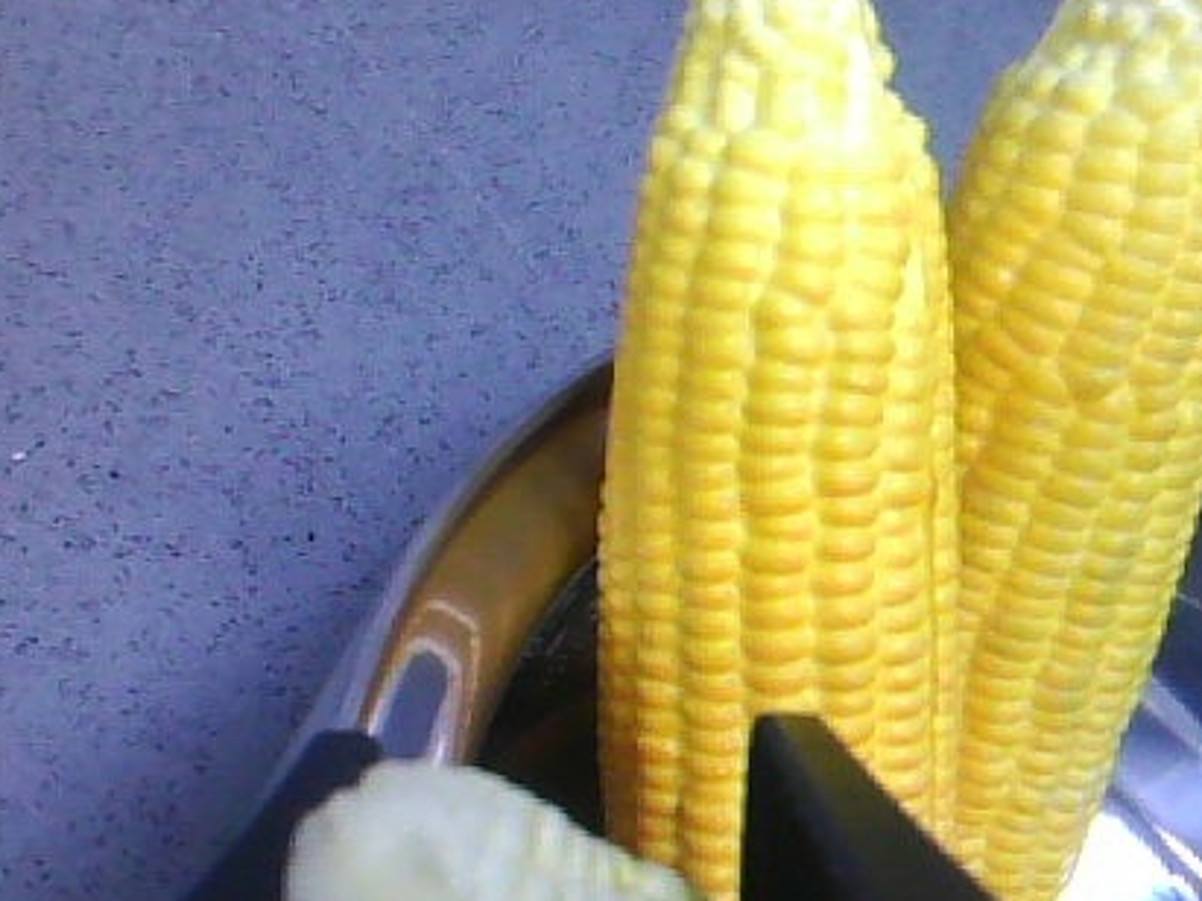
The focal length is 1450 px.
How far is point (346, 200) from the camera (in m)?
0.415
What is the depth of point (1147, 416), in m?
0.196
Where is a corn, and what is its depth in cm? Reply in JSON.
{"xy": [776, 530], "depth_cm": 17.3}
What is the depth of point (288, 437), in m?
0.355
